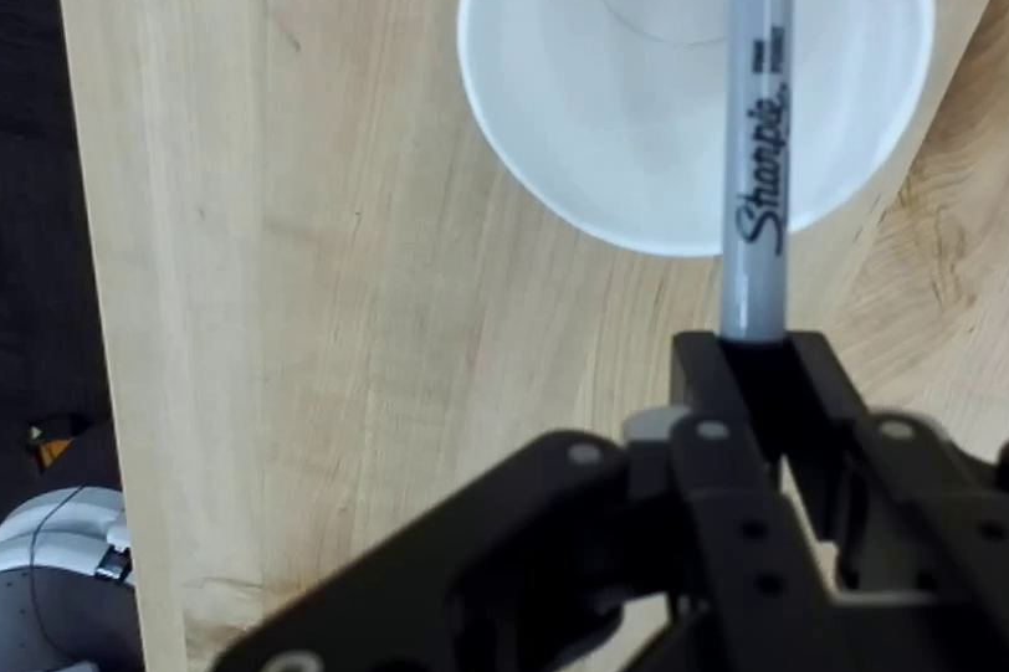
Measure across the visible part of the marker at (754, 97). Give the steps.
Actual size ≈ 1.1 cm
Edges: (728, 97), (791, 99)
Size in the image = sqrt((791 - 728)^2 + (99 - 97)^2) = 63 px
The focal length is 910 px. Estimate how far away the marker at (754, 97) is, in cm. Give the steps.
Depth = focal length * actual size / size in the image = 910 * 1.1 / 63 = 15.9 cm
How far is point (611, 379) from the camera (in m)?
0.363
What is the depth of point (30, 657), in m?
1.551
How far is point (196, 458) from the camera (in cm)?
41.5
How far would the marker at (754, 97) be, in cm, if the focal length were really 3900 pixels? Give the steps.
Depth = focal length * actual size / size in the image = 3900 * 1.1 / 63 = 68.1 cm
